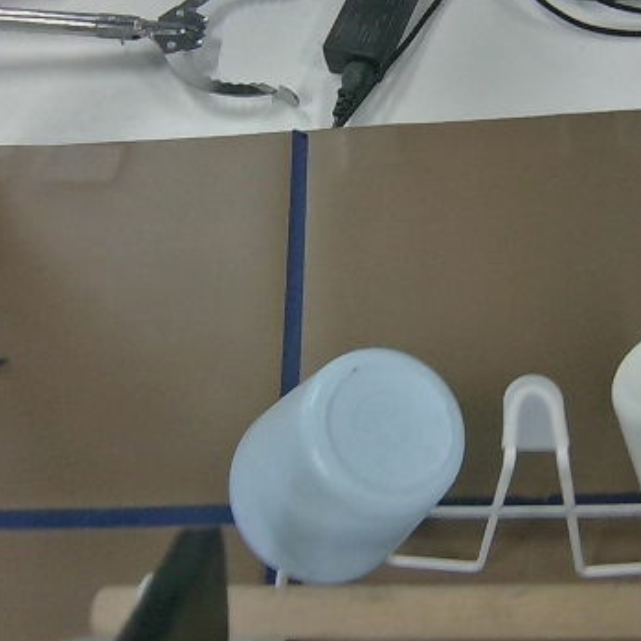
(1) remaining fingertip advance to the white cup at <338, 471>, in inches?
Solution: 5.3 in
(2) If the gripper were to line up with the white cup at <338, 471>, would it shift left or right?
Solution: left
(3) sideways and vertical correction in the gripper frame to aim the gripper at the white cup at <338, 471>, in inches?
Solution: left by 1.6 in, then down by 1.5 in
